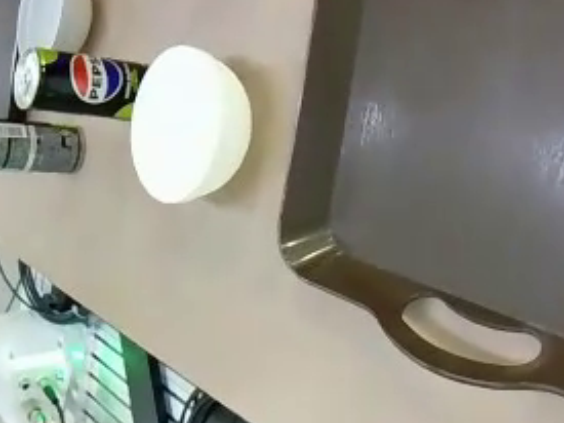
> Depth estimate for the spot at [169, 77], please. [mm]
526 millimeters
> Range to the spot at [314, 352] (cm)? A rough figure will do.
48 centimeters
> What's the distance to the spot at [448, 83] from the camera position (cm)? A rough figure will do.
40 centimeters
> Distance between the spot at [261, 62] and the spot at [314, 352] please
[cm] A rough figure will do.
21 centimeters
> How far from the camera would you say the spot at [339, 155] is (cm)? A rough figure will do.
47 centimeters
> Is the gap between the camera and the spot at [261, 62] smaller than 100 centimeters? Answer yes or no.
Yes
